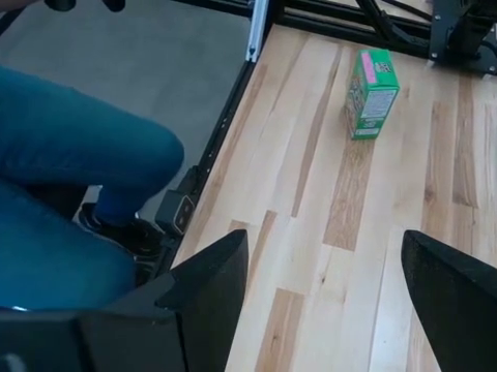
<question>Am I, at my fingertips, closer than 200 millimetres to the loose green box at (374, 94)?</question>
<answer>No.</answer>
